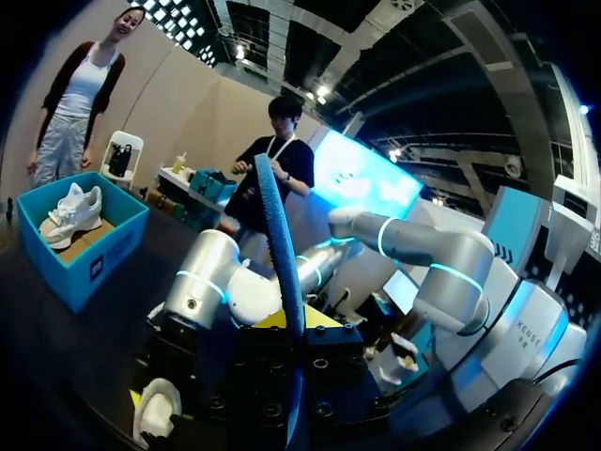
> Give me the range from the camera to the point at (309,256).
Its depth is about 0.54 m.
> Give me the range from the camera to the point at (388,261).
Its depth is about 2.35 m.
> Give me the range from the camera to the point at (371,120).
Its depth is about 5.04 m.
